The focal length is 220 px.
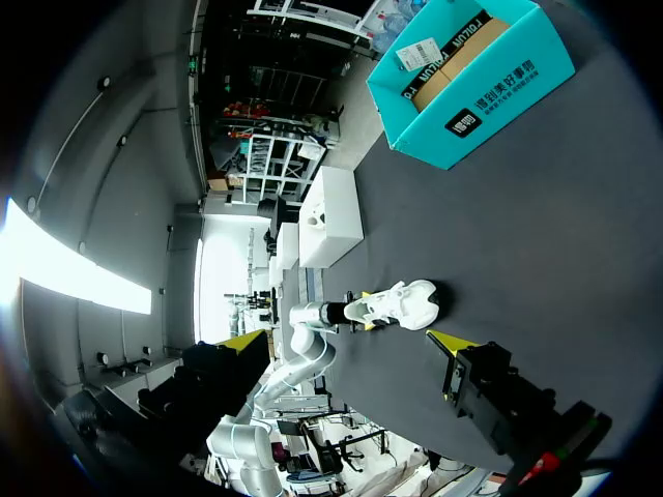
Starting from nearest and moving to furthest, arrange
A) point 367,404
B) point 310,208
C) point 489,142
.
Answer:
1. point 489,142
2. point 367,404
3. point 310,208

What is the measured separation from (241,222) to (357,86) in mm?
3954

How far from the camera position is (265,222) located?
196.70 inches

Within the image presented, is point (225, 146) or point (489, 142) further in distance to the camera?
point (225, 146)

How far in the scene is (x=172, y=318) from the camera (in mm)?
3547

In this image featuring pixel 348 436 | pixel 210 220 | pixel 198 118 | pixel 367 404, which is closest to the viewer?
pixel 367 404

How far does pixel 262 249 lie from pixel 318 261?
4.226 meters

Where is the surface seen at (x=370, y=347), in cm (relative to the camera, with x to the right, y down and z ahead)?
(7.8, 31.4, 68.8)

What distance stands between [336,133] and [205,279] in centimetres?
409.0

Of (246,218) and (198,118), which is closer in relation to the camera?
(198,118)

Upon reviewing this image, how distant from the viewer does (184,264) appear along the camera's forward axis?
397.8 centimetres

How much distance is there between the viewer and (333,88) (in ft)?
11.771

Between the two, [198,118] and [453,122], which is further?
[198,118]

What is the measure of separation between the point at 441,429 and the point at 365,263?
573mm

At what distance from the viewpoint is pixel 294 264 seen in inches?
73.64

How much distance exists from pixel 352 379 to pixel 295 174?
14.277 ft

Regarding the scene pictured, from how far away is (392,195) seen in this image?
2.016 feet

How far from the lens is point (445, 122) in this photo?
288mm

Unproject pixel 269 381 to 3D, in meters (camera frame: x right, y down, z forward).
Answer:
(-0.326, 0.534, 0.763)

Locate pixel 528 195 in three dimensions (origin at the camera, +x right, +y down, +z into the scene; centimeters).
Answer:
(29.7, -9.7, 25.3)

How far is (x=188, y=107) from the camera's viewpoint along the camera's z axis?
2.306 m

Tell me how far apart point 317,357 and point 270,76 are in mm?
5725

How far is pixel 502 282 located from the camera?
0.303 metres
